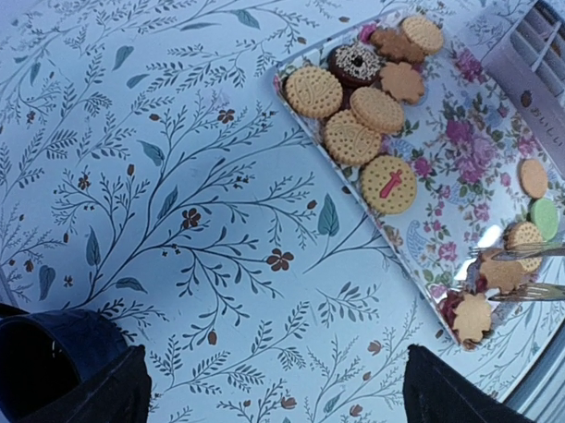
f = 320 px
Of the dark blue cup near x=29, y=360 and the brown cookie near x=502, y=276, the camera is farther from the brown cookie.
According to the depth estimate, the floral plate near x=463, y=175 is 25.3 centimetres from the camera.
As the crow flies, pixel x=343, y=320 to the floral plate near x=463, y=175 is 16.6 centimetres.
